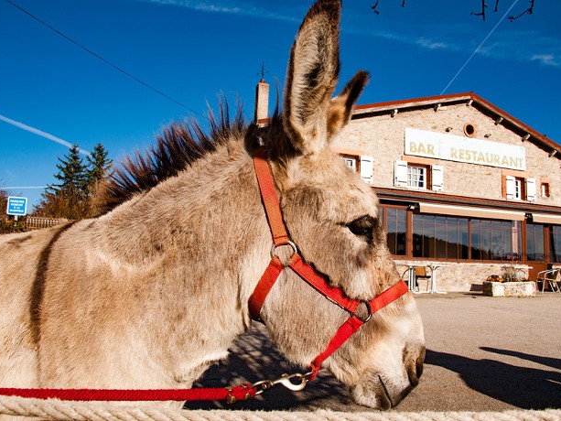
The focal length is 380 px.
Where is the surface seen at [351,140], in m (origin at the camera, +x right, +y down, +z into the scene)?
(3.82, -3.75, 20.65)

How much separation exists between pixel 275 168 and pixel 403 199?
18722mm

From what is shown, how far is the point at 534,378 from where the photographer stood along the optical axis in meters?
6.02

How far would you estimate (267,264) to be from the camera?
157cm

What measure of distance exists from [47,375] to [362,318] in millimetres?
1245

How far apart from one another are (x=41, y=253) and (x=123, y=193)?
1.72 ft

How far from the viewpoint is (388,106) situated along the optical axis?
21361 millimetres

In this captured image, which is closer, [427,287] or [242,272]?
[242,272]

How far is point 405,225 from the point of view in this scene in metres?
20.0

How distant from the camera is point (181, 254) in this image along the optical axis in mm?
1587

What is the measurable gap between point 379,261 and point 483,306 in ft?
48.4

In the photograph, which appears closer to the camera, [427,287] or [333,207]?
[333,207]

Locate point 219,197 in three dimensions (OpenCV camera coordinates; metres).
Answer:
(-0.27, -0.06, 1.67)

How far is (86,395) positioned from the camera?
1306mm

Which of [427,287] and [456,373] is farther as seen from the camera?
[427,287]

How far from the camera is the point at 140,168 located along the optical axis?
81.4 inches

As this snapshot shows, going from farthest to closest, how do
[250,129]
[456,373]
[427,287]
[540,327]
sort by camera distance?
1. [427,287]
2. [540,327]
3. [456,373]
4. [250,129]

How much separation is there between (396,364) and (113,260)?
129cm

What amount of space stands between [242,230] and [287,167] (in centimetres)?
33

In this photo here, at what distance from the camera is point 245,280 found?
5.15 ft

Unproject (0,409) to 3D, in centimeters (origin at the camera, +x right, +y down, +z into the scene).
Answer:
(-86, 61, 115)

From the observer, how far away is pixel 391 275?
1773mm

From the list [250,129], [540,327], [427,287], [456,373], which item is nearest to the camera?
[250,129]
